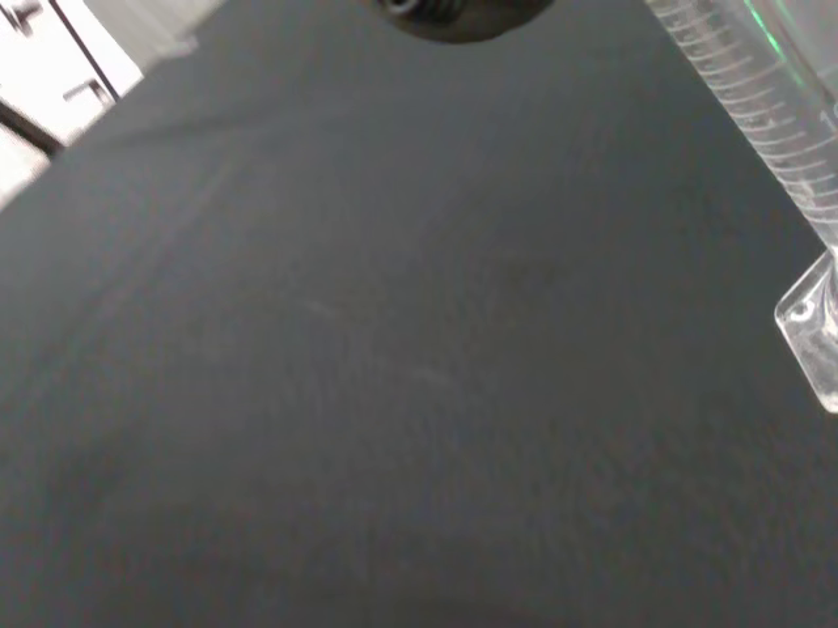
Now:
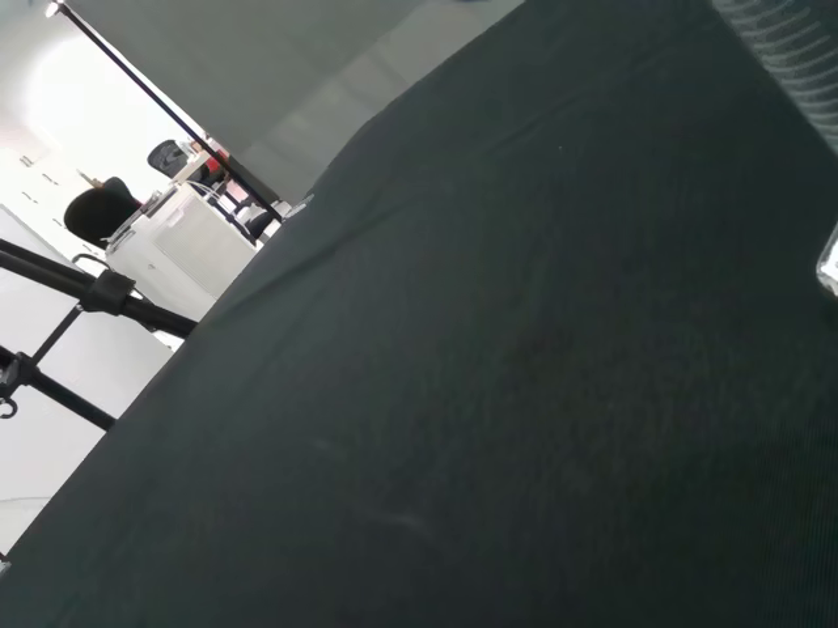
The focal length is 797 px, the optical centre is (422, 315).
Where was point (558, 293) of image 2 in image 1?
[537, 237]
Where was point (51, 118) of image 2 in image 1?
out of view
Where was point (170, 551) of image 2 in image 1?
[148, 366]
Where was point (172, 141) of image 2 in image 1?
out of view
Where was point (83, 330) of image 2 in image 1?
out of view
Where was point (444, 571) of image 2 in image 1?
[472, 411]
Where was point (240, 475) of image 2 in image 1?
[216, 314]
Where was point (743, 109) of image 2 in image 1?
[681, 138]
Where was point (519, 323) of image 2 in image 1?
[504, 251]
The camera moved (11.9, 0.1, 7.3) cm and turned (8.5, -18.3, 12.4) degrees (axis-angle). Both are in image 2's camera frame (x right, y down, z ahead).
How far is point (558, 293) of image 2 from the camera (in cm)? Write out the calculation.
Match in image 1: (537, 237)
Lens distortion: small
With the camera's turn undone = (537, 237) rotated by (-8.5, 18.3, -12.4) degrees = (807, 299)
Shift in x = 807 - 558 = 249 px
Pixels from centre = 807 - 422 = 385 px
Depth = (focal length * move right - pixels from centre * move ahead) / shift = (797 * 11.9 - 385 * 7.3) / 249 = (9484.3 - 2810.5) / 249 = 6673.8 / 249 = 26.8 cm
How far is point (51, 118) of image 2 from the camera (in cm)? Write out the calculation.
Match in image 1: out of view, so can't triangulate
Estimated depth: about 691.3 cm
